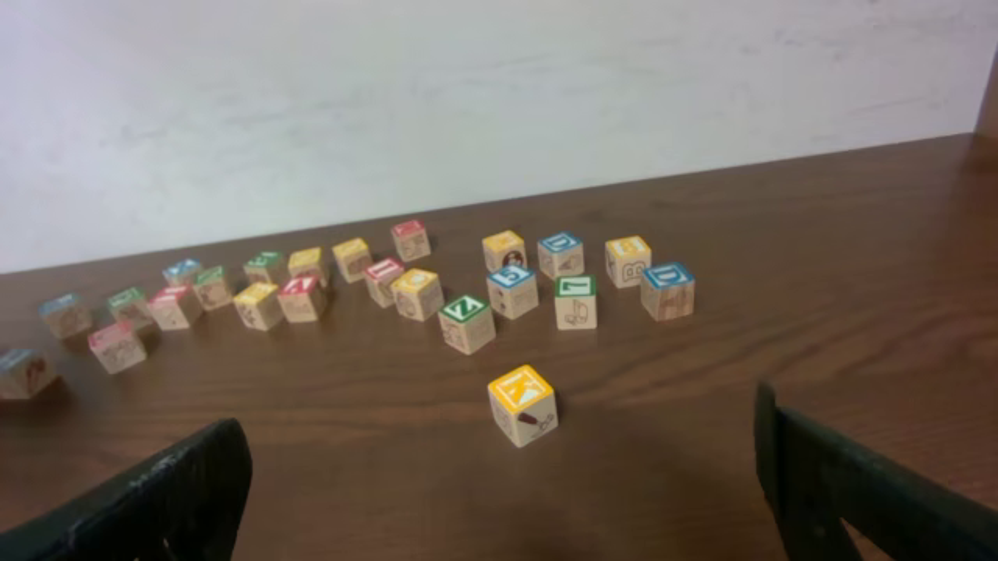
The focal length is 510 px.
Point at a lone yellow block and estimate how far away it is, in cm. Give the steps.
Pixel: (523, 404)
Endpoints: (507, 374), (541, 435)
Size in the image = sqrt((541 - 507)^2 + (435 - 374)^2) = 70 px
True size: about 4.1 cm
Distance from the camera = focal length * true size / size in the image = 510 * 4.1 / 70 = 29.9 cm
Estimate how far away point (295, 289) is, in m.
0.446
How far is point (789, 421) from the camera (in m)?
0.086
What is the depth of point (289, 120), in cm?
56.8
